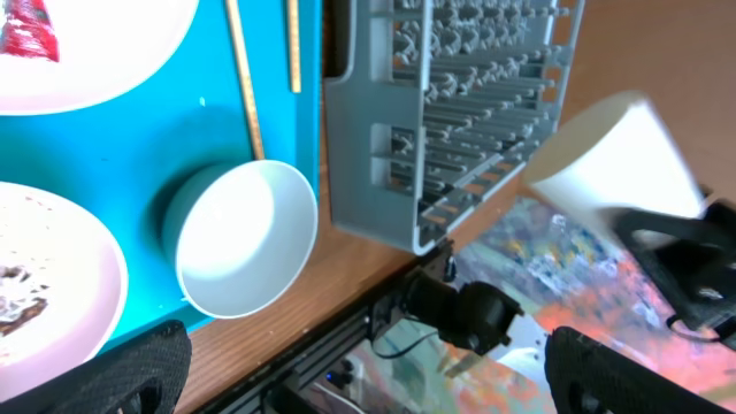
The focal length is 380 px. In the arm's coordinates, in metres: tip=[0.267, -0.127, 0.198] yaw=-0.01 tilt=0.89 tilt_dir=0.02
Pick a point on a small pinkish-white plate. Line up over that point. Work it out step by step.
Small pinkish-white plate: pixel (58, 242)
Where the gripper would land: (89, 168)
Offset right in the picture ≈ -0.028 m
Offset up in the picture ≈ -0.030 m
Picture right, in the arm's axes = (cos(yaw), sin(yaw)) = (cos(-0.01), sin(-0.01)) = (1.000, -0.010)
Picture up, in the arm's axes = (-sin(yaw), cos(yaw)) = (0.010, 1.000)
Move = offset right × picture right + offset up × picture up = -0.028 × (1.000, -0.010) + (-0.030) × (0.010, 1.000) = (-0.028, -0.030) m
Goal = tip + move = (0.267, -0.127) + (-0.028, -0.030) = (0.239, -0.157) m
Distance to move = √((-0.028)² + (-0.030)²) = 0.041 m
Lined up already (within 0.02 m)? 0.041 ≥ 0.02, so no
